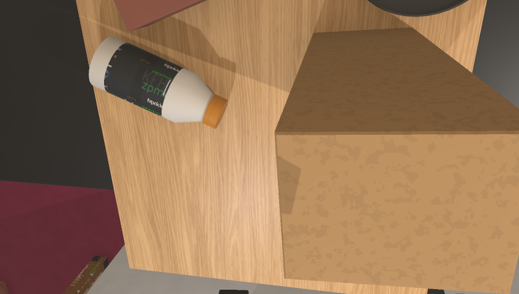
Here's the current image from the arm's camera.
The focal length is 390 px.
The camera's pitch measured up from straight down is 26 degrees.
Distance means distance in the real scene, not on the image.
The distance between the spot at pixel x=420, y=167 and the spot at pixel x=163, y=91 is 26 cm.
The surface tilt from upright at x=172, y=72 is 25 degrees.
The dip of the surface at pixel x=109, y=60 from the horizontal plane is 30 degrees.
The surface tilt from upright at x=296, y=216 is 90 degrees.
